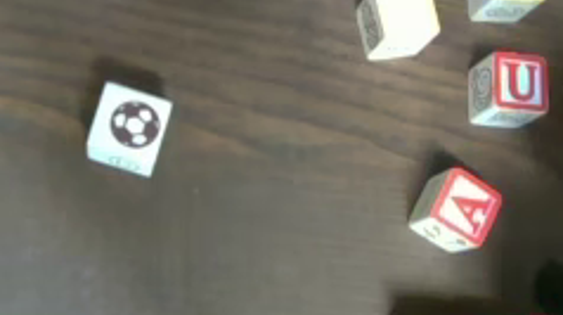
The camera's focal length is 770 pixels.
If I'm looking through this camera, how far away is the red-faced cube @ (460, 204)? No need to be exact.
Looks like 37 centimetres.
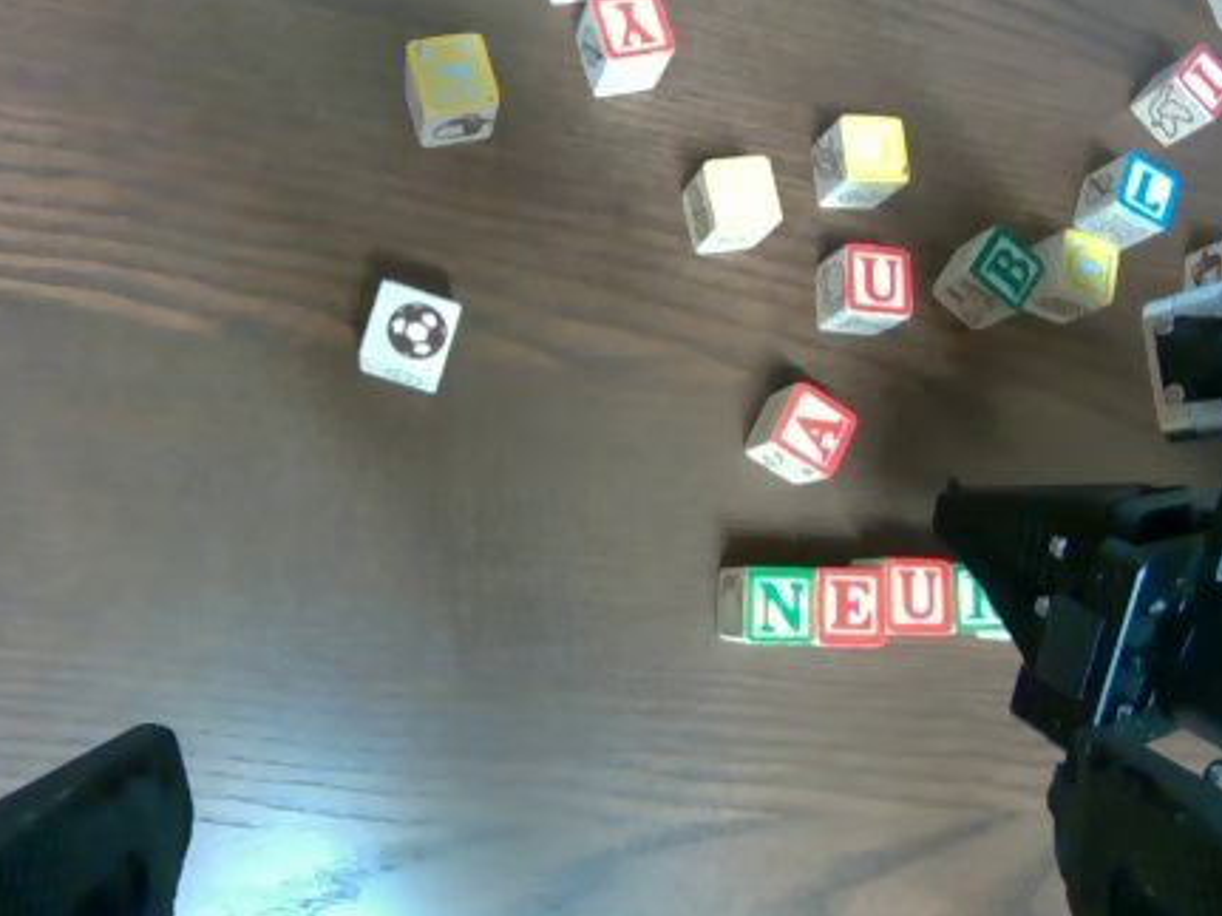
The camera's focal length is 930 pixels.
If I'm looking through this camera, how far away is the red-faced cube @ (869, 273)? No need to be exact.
Looks like 39 centimetres.
